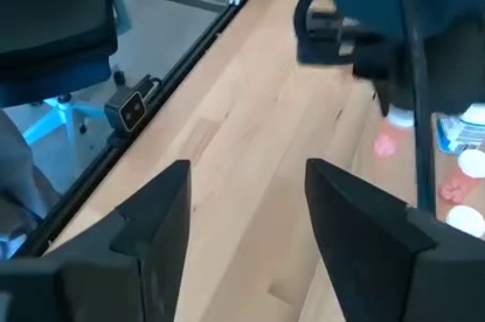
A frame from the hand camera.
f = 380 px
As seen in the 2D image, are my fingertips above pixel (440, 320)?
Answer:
Yes.
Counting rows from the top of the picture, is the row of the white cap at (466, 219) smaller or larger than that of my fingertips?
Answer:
The row number is larger for the white cap at (466, 219).
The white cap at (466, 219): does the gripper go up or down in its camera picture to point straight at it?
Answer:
Needs to go down.
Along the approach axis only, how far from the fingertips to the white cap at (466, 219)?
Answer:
15.2 centimeters along the approach axis.
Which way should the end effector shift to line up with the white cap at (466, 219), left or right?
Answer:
Pretty sure it's right.
